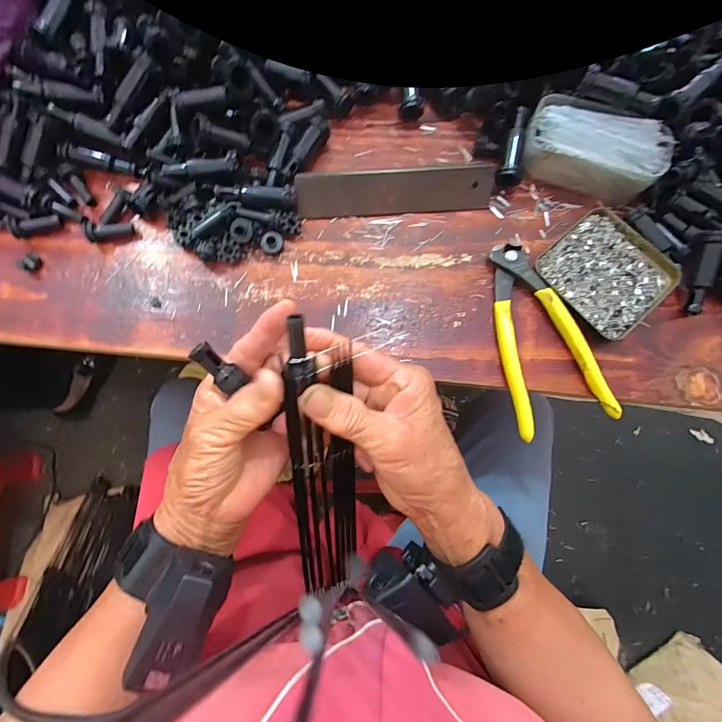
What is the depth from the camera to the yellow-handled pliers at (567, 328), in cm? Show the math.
Edge pixels: (489, 254), (534, 431)
Physical span across the line of sight ≈ 15.1 cm
Apparent span = √((534 - 489)² + (431 - 254)²) = 183 px
Focal length ≈ 370 px
Depth = focal length · physical span / apparent span = 370 · 15.1 / 183 = 30.5 cm
